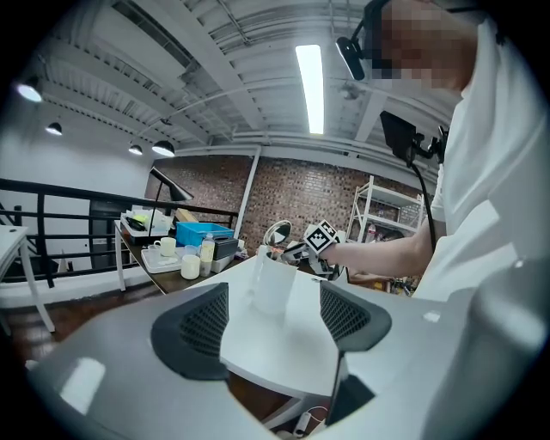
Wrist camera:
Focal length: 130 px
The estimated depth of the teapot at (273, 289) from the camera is 0.42 metres.
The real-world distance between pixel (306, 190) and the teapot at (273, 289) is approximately 2.33 metres.
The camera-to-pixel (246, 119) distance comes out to 2.00 metres.
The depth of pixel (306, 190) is 2.51 metres.
